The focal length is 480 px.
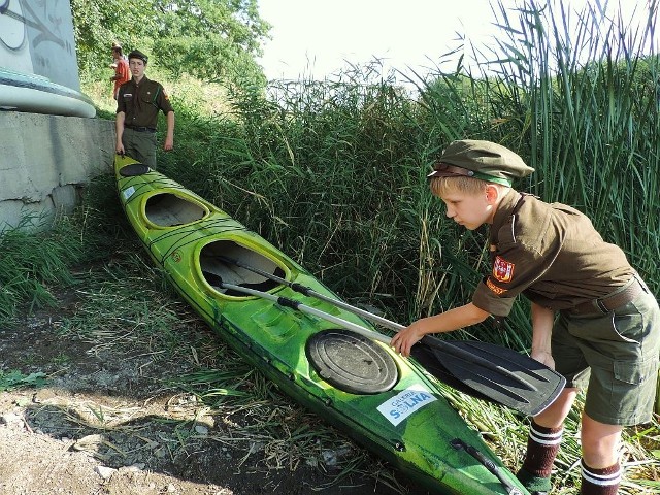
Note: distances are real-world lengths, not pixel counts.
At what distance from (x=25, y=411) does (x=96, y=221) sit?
8.27 feet

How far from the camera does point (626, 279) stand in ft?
5.16

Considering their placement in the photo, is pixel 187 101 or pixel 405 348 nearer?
pixel 405 348

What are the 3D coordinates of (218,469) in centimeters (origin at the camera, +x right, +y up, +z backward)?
(-48, -96, -207)

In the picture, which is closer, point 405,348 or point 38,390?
point 405,348

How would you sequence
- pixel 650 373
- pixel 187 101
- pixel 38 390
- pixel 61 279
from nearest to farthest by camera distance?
pixel 650 373 < pixel 38 390 < pixel 61 279 < pixel 187 101

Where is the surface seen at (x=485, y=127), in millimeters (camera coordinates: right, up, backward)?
(991, 767, -3064)

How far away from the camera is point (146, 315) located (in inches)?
126

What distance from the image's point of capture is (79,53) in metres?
12.3

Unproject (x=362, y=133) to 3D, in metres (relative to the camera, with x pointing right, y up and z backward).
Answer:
(0.25, 0.89, -3.76)

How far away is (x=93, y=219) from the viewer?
4441 mm

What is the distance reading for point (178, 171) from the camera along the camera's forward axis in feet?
17.1

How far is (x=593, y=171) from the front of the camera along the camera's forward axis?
2443mm

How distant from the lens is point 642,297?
1571 mm

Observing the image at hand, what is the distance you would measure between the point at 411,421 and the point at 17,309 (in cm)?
268

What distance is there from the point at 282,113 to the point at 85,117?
2.40 metres

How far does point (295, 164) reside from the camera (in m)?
3.97

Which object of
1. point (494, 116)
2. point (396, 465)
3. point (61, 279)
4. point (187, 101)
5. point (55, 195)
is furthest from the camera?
point (187, 101)

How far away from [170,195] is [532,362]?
3.92m

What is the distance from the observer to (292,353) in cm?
244

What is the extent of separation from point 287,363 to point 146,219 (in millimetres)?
2133

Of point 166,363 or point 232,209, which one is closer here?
point 166,363

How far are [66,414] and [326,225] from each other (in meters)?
2.10
